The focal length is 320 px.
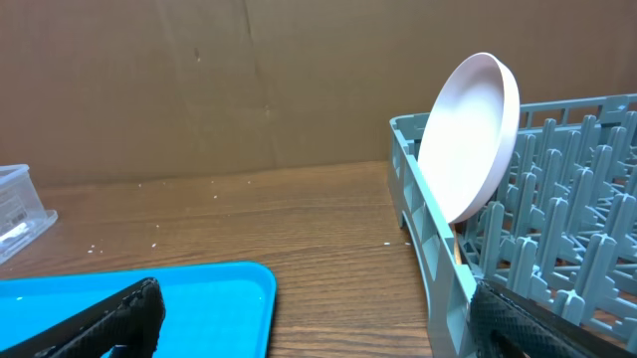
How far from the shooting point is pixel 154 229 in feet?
1.655

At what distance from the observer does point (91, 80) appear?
601 mm

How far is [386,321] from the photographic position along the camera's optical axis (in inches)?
11.76

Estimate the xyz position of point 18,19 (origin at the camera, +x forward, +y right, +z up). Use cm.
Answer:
(56.2, -52.1, 27.8)

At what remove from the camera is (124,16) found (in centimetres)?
54.3

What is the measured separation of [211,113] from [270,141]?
0.122 metres

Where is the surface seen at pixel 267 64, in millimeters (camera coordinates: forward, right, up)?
(565, -85, 199)

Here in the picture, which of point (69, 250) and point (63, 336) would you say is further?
point (69, 250)

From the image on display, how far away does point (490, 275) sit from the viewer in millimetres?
309

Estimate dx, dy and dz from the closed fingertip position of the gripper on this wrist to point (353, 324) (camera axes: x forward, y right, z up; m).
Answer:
(0.206, 0.036, -0.103)

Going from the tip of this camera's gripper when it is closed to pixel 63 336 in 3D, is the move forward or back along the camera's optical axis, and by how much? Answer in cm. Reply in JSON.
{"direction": "back", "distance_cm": 3.4}

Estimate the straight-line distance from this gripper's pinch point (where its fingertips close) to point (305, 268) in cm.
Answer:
29.4

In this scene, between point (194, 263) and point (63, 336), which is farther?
point (194, 263)

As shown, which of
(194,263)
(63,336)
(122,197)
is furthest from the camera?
(122,197)

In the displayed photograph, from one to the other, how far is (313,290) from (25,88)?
69.1 cm

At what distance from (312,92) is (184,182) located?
31.4 cm

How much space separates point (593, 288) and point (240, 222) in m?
0.409

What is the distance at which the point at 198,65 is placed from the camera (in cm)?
57.2

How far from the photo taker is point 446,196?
14.30 inches

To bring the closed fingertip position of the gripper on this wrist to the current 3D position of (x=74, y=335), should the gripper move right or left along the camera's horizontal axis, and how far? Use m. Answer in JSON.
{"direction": "left", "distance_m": 0.047}

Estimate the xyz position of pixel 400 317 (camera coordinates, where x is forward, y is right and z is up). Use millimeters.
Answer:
(301, 80, -131)

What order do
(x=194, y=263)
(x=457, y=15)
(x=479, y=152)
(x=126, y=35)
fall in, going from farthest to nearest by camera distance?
(x=126, y=35) > (x=457, y=15) > (x=194, y=263) > (x=479, y=152)

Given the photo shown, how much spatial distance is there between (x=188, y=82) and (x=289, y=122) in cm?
19.7

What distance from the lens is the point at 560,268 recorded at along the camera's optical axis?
31.1 centimetres

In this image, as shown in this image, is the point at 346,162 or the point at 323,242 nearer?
the point at 323,242

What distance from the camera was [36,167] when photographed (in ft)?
2.318

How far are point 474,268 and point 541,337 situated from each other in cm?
28.4
